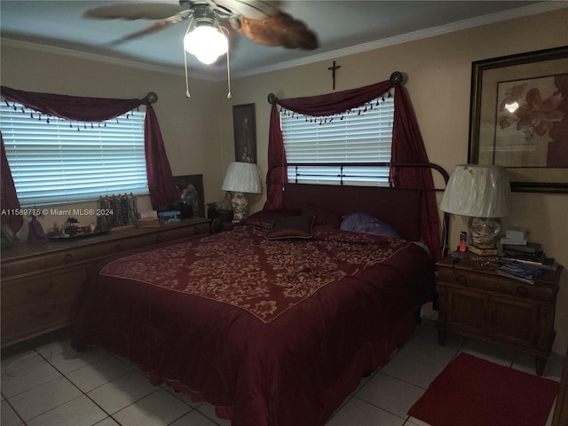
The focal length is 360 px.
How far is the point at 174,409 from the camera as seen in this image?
2.19m

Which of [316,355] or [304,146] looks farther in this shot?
[304,146]

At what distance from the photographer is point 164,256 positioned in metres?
2.82

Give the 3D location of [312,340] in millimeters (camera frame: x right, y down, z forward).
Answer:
(142, 625, 1785)

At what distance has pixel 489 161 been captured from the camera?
2854 millimetres

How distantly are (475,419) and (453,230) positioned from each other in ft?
5.00

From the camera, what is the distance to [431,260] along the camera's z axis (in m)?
3.07

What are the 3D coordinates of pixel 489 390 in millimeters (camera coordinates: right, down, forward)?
(1298, 1119, 2297)

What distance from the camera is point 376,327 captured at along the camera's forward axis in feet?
7.47

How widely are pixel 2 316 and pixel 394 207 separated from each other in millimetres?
3276

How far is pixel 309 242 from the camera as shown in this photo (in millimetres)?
3203

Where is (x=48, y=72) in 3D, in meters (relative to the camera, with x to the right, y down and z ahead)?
(-2.11, -1.26, 3.25)

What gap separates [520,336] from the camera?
96.1 inches

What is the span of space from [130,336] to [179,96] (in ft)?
9.78

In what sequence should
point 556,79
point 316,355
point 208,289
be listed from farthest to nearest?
point 556,79 → point 208,289 → point 316,355

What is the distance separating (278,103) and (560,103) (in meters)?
2.57

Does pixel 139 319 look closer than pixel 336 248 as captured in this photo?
Yes

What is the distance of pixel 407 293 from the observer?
261 centimetres

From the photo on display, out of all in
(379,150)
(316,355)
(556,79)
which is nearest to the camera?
(316,355)

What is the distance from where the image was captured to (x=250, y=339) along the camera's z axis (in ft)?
5.48

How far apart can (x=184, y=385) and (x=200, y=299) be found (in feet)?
1.52

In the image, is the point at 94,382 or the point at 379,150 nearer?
the point at 94,382

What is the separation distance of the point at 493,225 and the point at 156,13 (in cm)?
278
